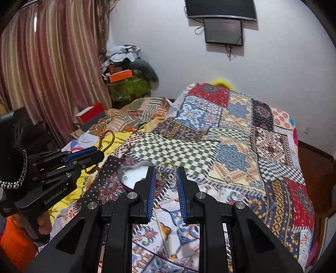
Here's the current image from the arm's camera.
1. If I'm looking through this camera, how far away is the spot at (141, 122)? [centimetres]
94.6
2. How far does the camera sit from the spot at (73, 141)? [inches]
33.0
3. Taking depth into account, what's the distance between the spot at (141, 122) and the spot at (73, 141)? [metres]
0.576
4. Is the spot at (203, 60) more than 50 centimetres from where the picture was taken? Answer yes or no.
yes
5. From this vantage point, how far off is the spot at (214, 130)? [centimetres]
53.4
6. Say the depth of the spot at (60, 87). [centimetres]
116.7
